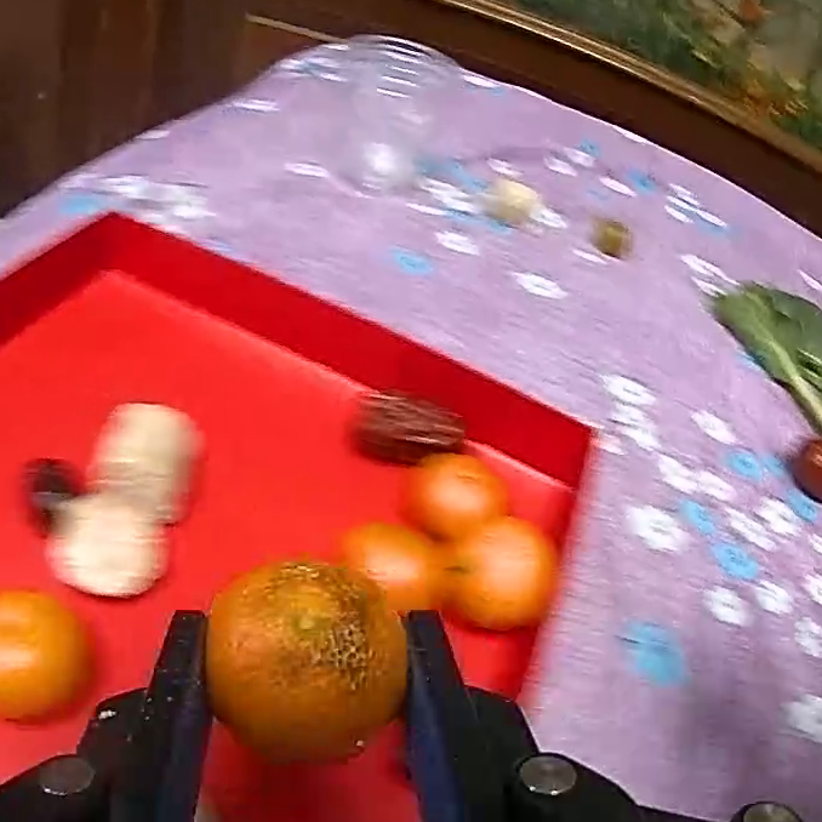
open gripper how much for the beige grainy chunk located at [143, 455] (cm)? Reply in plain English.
The real width of the beige grainy chunk located at [143, 455] is roughly 3.2 cm.
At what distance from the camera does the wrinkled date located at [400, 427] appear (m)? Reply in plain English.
The camera is separated from the wrinkled date located at [400, 427] by 0.273 m.
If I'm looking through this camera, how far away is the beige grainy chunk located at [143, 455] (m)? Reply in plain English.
The distance from the camera to the beige grainy chunk located at [143, 455] is 0.231 m.
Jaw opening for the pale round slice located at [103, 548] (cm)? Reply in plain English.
Edge to edge, the pale round slice located at [103, 548] spans 3.5 cm.
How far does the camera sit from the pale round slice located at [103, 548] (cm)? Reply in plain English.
The pale round slice located at [103, 548] has a depth from the camera of 21.4 cm.
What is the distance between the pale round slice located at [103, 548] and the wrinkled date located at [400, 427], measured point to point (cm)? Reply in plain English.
The pale round slice located at [103, 548] and the wrinkled date located at [400, 427] are 11.7 cm apart.
